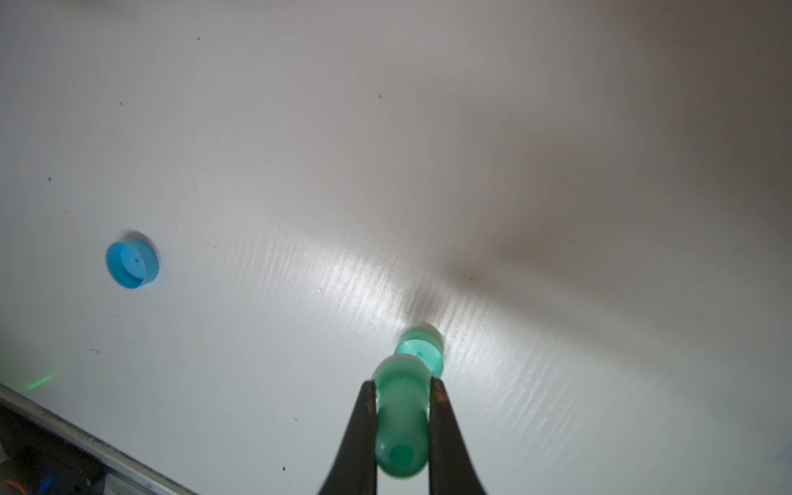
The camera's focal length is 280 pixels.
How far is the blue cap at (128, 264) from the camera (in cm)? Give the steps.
Real size ≈ 2.7 cm
Edge pixels: (107, 268), (157, 260)
Apparent size = √((157 − 107)² + (268 − 260)²) = 51 px
Distance = focal length × real size ÷ apparent size = 280 × 2.7 ÷ 51 = 14.8 cm
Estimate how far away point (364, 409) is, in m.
0.076
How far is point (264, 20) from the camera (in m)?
0.122
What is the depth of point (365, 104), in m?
0.124
